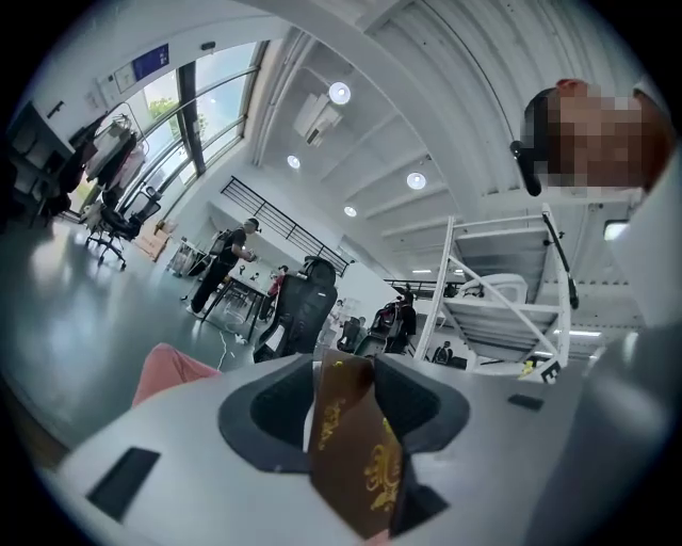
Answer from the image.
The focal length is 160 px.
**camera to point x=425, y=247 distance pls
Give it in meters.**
Estimated at 7.403 meters.

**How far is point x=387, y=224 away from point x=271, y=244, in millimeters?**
Just about 5279 millimeters.

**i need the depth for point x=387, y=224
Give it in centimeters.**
Point x=387, y=224 sits about 738.6 centimeters away.

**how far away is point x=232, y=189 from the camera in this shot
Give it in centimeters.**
About 501.0 centimeters.

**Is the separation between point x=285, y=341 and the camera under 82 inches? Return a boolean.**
true

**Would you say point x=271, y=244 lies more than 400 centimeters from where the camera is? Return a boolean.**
true

